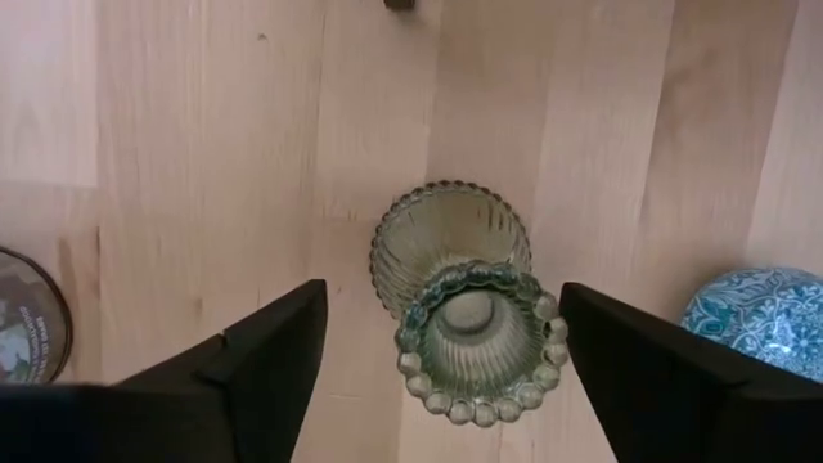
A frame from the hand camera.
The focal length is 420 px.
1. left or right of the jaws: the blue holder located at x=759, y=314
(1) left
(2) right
2
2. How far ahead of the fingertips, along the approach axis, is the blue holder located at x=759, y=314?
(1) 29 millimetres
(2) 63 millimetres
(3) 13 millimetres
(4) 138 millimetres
1
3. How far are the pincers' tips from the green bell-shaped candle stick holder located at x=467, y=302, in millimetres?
7 millimetres
